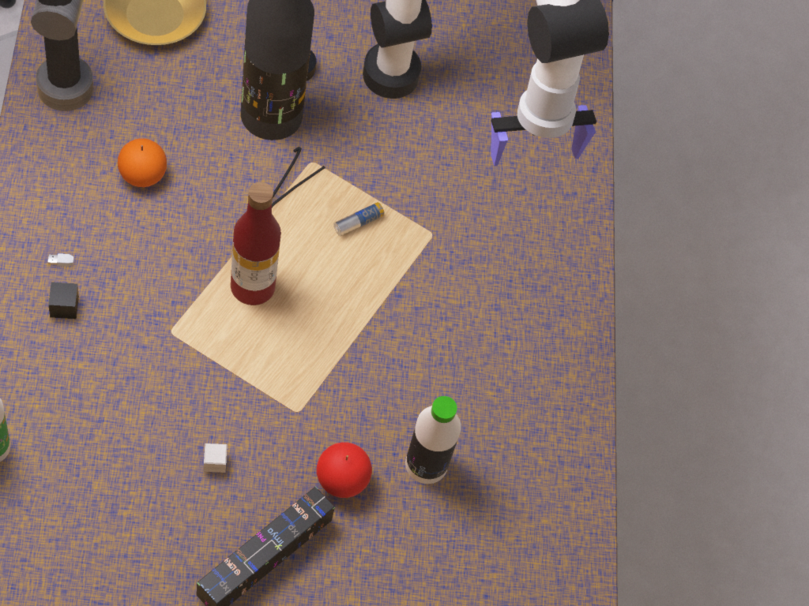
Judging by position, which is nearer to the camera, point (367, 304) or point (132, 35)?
point (367, 304)

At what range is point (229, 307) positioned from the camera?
2286mm

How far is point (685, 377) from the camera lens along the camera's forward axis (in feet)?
10.64

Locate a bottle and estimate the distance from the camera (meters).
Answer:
[256, 248], 2.168 meters

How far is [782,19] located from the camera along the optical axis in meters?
3.70

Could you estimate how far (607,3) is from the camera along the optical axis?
262.1 cm

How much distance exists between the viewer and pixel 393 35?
2364 mm

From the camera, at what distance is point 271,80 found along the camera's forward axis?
2303mm

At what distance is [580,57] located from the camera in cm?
187.6

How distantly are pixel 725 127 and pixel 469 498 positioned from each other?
1.59m

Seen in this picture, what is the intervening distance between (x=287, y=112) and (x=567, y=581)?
0.74m

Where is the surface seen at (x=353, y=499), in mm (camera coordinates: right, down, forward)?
(-64, 248, 2174)

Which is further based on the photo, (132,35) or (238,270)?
(132,35)

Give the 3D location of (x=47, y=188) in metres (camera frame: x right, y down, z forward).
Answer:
(-0.485, -0.155, 2.343)

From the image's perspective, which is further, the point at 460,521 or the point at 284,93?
the point at 284,93

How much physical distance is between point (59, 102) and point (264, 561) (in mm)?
736

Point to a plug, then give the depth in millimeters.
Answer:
(61, 259), 2280 millimeters

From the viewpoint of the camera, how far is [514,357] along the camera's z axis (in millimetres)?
2301

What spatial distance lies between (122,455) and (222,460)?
0.13 m
